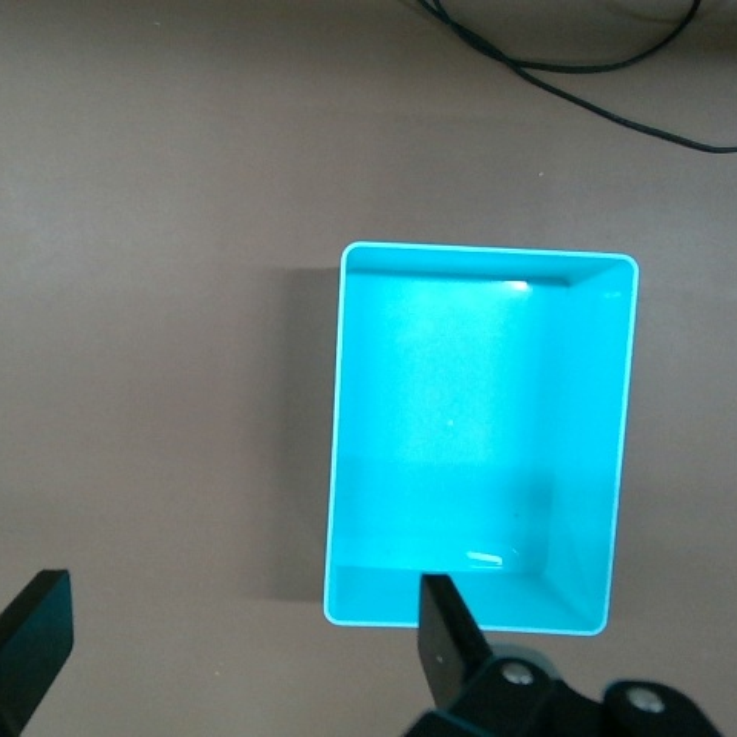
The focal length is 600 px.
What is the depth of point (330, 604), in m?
0.50
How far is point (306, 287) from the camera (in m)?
0.58
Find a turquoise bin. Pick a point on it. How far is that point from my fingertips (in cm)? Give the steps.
Where the fingertips would meet: at (251, 587), depth ≈ 16.4 cm
Turquoise bin: at (482, 360), depth ≈ 58.2 cm
Forward = object depth - fingertip depth = 58.2 - 16.4 = 41.8 cm
Right of the fingertips ≈ 19.9 cm
Down from the fingertips ≈ -7.0 cm
Total distance = √(forward² + right² + down²) = √(41.8² + 19.9² + (-7.0)²) = 46.8 cm
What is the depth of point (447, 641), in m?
0.12
